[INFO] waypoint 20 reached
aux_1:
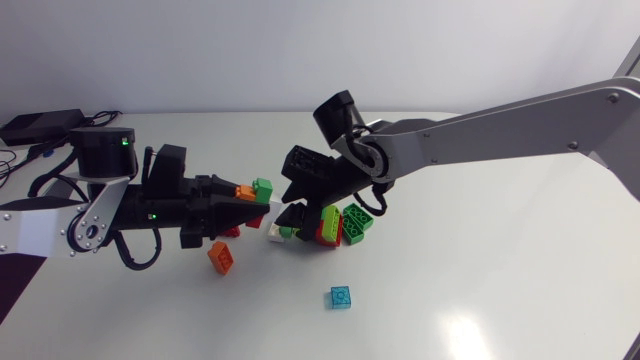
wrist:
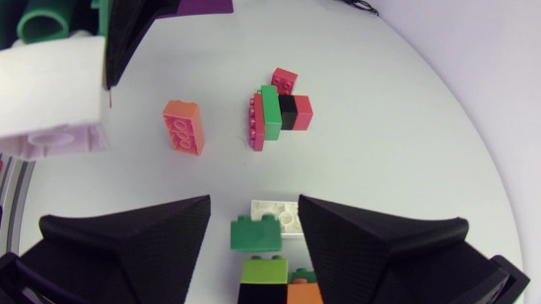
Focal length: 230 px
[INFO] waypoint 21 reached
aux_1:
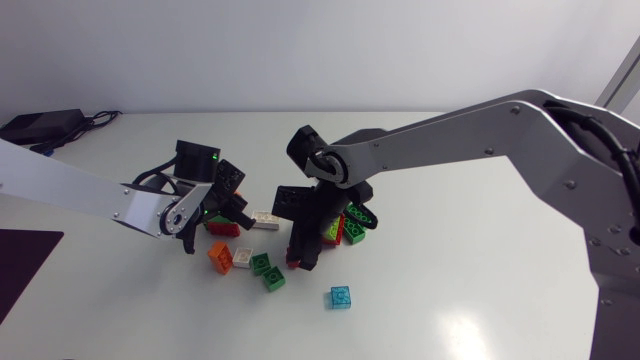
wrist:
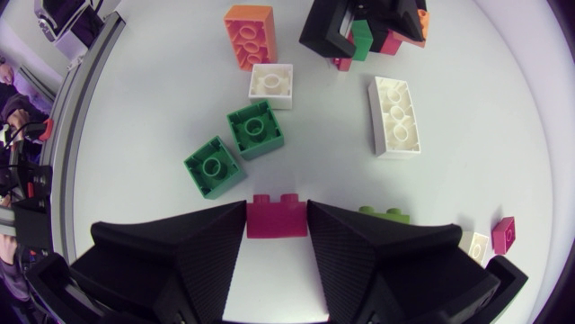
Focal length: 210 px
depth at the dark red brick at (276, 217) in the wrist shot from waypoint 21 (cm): 14.2
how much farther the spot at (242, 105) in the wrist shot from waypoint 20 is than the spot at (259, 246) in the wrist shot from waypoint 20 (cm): 14.5
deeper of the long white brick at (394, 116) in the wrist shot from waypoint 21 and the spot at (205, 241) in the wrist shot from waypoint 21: long white brick at (394, 116) in the wrist shot from waypoint 21
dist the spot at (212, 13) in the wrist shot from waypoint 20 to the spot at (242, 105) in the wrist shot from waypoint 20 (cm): 33.6
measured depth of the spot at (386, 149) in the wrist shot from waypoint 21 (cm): 12.8
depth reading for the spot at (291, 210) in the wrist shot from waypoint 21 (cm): 14.3
